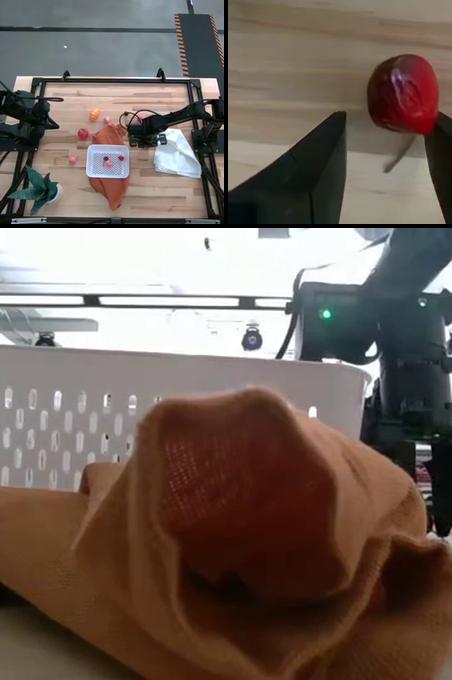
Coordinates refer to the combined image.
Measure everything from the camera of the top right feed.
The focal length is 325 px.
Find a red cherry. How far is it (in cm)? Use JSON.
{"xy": [403, 94], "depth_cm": 9.3}
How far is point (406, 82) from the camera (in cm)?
9.3
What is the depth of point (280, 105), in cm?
11.1
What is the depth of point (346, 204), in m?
0.133
